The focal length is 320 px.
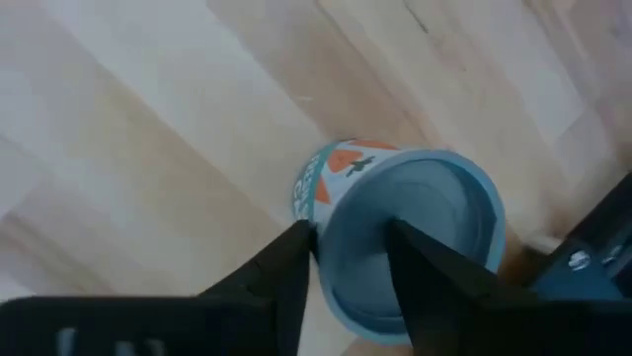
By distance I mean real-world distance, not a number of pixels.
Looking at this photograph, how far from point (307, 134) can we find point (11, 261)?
11.5 cm

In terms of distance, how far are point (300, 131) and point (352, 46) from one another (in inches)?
1.52

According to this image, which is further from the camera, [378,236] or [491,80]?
[491,80]

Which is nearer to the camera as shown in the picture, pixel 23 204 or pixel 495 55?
pixel 23 204

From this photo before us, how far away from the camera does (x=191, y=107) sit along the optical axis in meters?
0.117

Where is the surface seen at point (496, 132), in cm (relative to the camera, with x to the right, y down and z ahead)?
(8.0, -2.2, 14.5)

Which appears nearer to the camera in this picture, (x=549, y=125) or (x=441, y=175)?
(x=441, y=175)

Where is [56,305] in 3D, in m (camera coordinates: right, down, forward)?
(-0.029, 0.014, 0.035)

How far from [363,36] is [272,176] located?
0.066m

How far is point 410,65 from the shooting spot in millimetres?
132

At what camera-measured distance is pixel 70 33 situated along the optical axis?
4.15 inches

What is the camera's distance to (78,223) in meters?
0.115

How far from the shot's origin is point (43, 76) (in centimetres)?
10.6

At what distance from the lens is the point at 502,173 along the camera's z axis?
149 mm

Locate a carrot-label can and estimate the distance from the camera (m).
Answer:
(427, 203), 0.103 m

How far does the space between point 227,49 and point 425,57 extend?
0.259 feet

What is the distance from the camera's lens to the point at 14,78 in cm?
10.4

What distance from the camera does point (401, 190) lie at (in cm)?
10.0
